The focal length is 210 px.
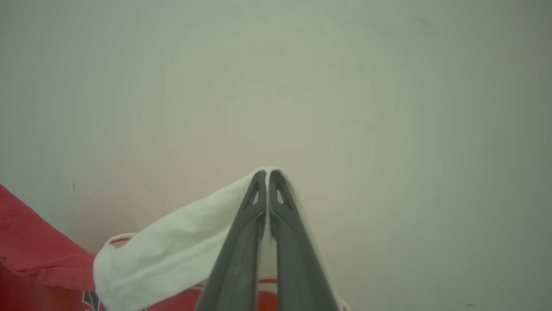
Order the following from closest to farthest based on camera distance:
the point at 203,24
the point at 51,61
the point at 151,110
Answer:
the point at 203,24 < the point at 151,110 < the point at 51,61

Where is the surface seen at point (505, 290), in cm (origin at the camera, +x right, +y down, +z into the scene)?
(25.4, 13.3, 21.9)

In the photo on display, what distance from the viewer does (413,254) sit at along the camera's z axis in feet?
0.780

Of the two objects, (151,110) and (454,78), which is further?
(151,110)

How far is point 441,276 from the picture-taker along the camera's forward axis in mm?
233

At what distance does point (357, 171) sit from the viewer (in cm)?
24.3

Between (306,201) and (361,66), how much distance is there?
0.540ft

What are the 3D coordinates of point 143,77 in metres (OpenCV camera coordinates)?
(-0.196, -0.139, 0.308)

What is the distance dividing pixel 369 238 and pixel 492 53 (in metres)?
0.232

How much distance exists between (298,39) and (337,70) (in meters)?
0.059

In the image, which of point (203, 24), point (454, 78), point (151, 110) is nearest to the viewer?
point (454, 78)

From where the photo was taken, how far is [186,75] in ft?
0.914

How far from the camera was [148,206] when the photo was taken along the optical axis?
0.321 meters

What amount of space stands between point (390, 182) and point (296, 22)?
8.36 inches

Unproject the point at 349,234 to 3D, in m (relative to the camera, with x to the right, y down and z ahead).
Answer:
(0.087, 0.075, 0.251)

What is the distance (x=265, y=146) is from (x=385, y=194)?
0.496 feet

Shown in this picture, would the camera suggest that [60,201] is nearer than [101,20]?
No

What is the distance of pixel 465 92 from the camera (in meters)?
0.214

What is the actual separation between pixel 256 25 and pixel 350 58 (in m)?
0.119

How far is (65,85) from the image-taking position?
35.8 centimetres

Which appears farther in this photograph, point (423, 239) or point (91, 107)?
point (91, 107)

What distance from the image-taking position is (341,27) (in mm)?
232

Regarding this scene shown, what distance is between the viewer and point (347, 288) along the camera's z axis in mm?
256
